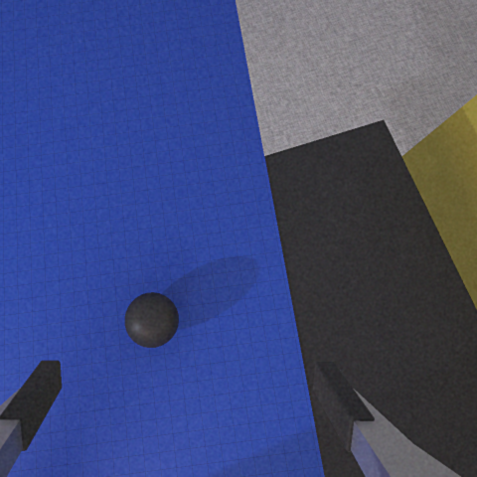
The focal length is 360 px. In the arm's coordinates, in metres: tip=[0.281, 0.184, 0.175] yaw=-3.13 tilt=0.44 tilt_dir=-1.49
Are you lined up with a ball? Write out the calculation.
Ball: at (151, 320)
Going straight down, the gripper lands at: (196, 339)
Gap right in the image ≈ -0.044 m
Gap up in the image ≈ 0.021 m
Image right, in the arm's axes = (cos(yaw), sin(yaw)) = (cos(-3.13), sin(-3.13)) = (-1.000, -0.012)
Image up, in the arm's axes = (-sin(yaw), cos(yaw)) = (0.012, -1.000)
Move = gap right × image right + gap up × image up = -0.044 × (-1.000, -0.012) + 0.021 × (0.012, -1.000) = (0.044, -0.020) m
Goal = tip + move = (0.281, 0.184) + (0.044, -0.020) = (0.325, 0.164) m
Length of the move = √(0.044² + (-0.020)²) = 0.048 m
Lined up (within 0.02 m)? 0.048 ≥ 0.02, so no
